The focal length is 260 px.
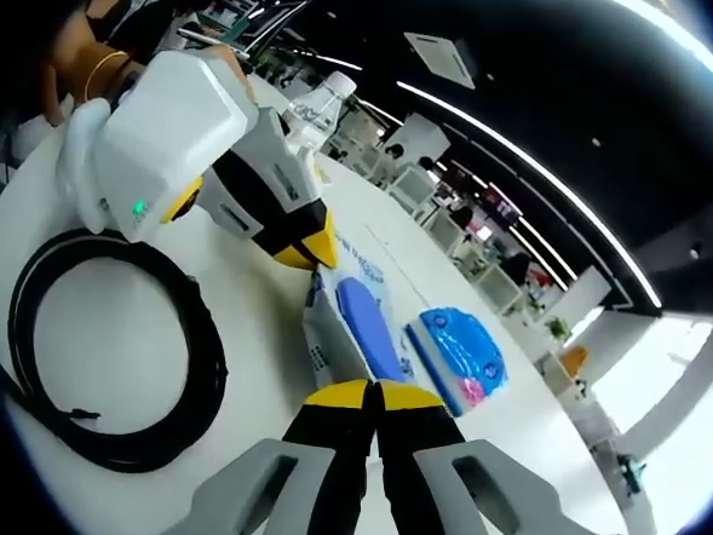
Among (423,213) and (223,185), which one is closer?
(223,185)

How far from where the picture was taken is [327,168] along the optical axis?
0.71m

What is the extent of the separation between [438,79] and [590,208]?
316.3 centimetres

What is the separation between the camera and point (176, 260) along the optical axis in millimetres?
156

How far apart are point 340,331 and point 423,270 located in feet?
1.52

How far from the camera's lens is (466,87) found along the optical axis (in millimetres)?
2961

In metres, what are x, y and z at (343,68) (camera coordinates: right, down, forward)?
(-0.350, -4.180, 4.236)

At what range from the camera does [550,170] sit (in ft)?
9.47

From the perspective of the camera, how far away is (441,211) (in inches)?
106.62

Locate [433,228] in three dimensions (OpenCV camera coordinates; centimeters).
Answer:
(84.9, -43.4, 272.7)

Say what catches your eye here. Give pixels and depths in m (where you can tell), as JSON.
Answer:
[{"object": "coiled black cable", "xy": [105, 347]}, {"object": "white table", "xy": [249, 323], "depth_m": 0.169}, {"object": "white packet", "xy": [343, 326], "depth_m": 0.148}]

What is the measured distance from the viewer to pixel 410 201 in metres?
2.97

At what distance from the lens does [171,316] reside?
0.414ft

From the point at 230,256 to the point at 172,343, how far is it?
0.10m

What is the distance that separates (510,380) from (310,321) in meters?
0.50

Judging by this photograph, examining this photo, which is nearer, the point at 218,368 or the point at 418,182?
the point at 218,368

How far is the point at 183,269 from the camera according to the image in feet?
0.52

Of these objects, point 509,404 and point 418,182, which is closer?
point 509,404
